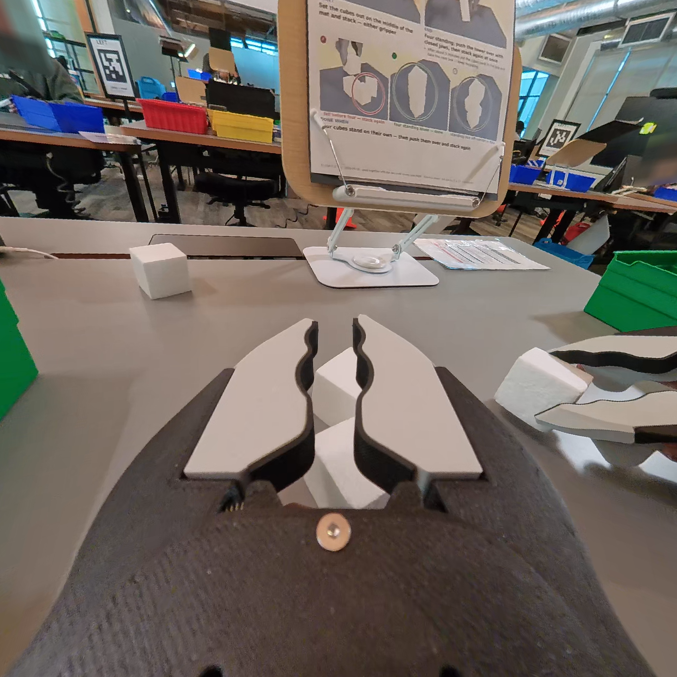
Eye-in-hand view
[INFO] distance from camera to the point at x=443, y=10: 0.350 m
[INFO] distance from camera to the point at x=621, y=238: 2.692 m
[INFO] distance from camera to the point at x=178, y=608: 0.042 m
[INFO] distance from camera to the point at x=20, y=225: 0.465 m
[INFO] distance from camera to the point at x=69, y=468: 0.186 m
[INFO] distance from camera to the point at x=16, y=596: 0.138 m
